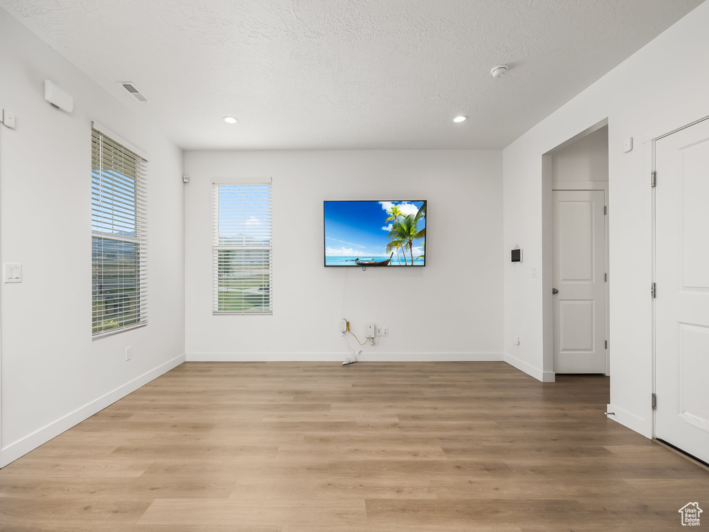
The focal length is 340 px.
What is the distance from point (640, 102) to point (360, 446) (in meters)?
3.15

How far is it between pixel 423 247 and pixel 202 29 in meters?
3.23

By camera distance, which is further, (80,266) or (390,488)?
(80,266)

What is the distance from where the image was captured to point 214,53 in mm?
2502

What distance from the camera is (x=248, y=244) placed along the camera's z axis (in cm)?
462

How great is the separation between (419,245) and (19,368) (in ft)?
12.8

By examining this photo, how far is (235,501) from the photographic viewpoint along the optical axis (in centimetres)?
175

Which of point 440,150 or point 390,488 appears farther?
point 440,150

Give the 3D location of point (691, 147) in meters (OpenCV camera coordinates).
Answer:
(2.10, -0.74, 2.13)

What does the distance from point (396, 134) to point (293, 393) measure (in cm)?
311

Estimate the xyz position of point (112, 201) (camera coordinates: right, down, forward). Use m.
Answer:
(-2.22, -0.59, 3.14)

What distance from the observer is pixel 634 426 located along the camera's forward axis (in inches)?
99.8

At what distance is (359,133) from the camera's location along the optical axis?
13.3 ft

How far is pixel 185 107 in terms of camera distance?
336 cm

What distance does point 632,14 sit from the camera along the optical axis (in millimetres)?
2137

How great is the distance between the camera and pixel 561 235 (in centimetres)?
390

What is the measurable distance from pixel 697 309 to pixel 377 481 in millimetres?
2192

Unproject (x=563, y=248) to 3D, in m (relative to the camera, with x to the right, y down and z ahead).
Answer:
(2.39, -0.20, 3.90)

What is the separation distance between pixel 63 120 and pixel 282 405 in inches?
111

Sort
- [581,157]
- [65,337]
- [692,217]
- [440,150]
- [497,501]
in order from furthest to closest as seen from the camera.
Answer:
[440,150] → [581,157] → [65,337] → [692,217] → [497,501]

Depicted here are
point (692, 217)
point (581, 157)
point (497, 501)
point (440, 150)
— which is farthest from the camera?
point (440, 150)

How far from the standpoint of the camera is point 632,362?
2.57 m

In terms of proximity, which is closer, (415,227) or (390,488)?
(390,488)
